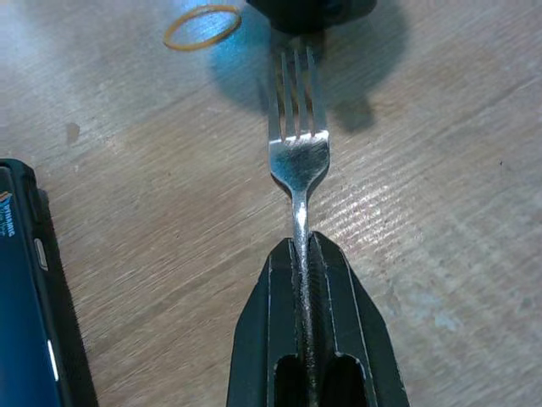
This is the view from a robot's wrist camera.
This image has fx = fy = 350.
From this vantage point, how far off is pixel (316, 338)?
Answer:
I'd estimate 7.8 cm.
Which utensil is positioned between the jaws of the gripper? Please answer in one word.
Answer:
Fork
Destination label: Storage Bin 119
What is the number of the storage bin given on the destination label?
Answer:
The storage bin number is 119.
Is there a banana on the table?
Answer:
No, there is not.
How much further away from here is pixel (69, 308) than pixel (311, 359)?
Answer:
That's about 3.9 cm.
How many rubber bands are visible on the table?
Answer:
There is one rubber band on the table.
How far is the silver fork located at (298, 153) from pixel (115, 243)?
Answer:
Around 6.9 cm.
